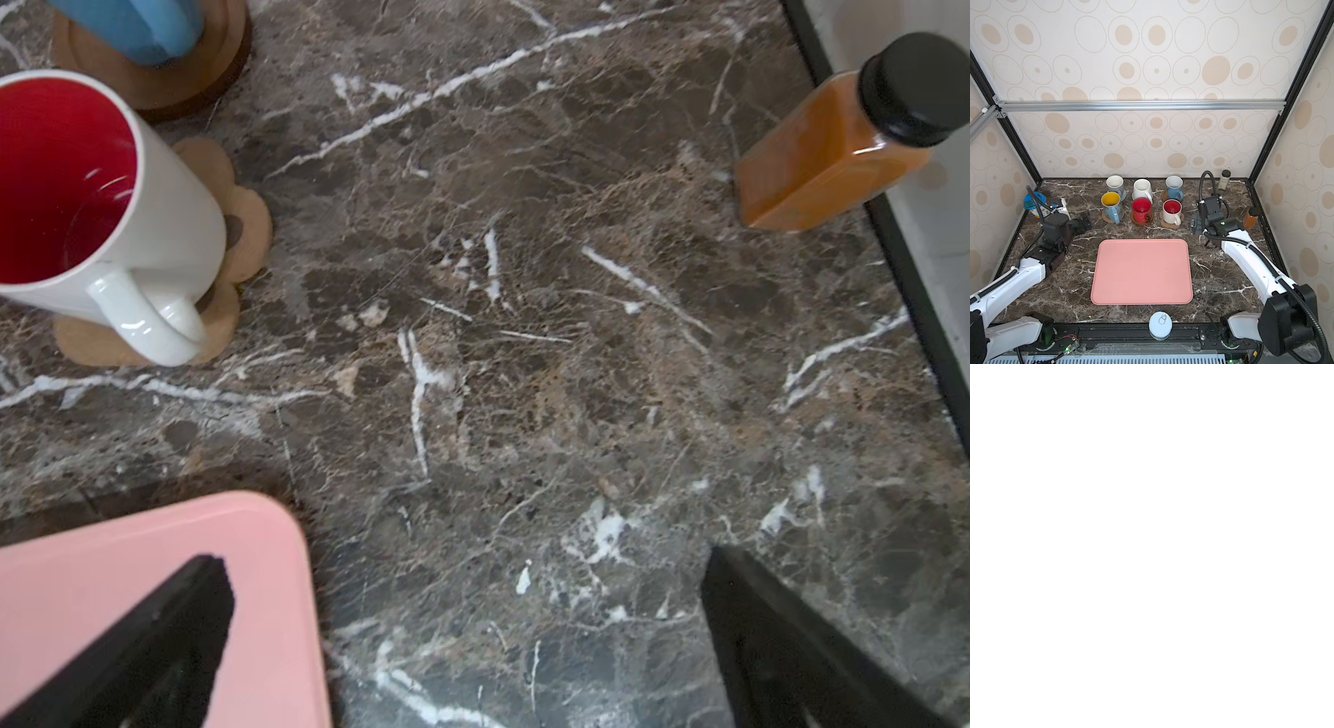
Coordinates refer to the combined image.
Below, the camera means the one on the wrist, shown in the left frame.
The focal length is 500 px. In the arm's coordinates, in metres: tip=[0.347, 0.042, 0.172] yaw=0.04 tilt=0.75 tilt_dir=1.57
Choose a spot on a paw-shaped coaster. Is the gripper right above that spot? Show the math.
Paw-shaped coaster: at (238, 223)
Where the gripper would land: (452, 497)
Error right in the picture: about -0.117 m
Error up in the picture: about 0.133 m
Picture right, in the arm's axes = (cos(yaw), sin(yaw)) = (cos(0.04), sin(0.04)) = (0.999, 0.040)
Picture up, in the arm's axes = (-sin(yaw), cos(yaw)) = (-0.040, 0.999)
Move = error right * picture right + error up * picture up = -0.117 * (0.999, 0.040) + 0.133 * (-0.040, 0.999) = (-0.122, 0.128) m
Goal = tip + move = (0.347, 0.042) + (-0.122, 0.128) = (0.225, 0.170) m
Length of the move = sqrt((-0.122)^2 + 0.128^2) = 0.177 m
Lined up (within 0.02 m)? 0.177 >= 0.02, so no
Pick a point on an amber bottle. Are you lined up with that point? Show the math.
Amber bottle: at (834, 156)
Where the gripper would land: (452, 497)
Error right in the picture: about 0.172 m
Error up in the picture: about 0.139 m
Picture right, in the arm's axes = (cos(yaw), sin(yaw)) = (cos(0.04), sin(0.04)) = (0.999, 0.040)
Picture up, in the arm's axes = (-sin(yaw), cos(yaw)) = (-0.040, 0.999)
Move = error right * picture right + error up * picture up = 0.172 * (0.999, 0.040) + 0.139 * (-0.040, 0.999) = (0.166, 0.146) m
Goal = tip + move = (0.347, 0.042) + (0.166, 0.146) = (0.513, 0.188) m
Length of the move = sqrt(0.166^2 + 0.146^2) = 0.221 m
Lined up (within 0.02 m)? 0.221 >= 0.02, so no
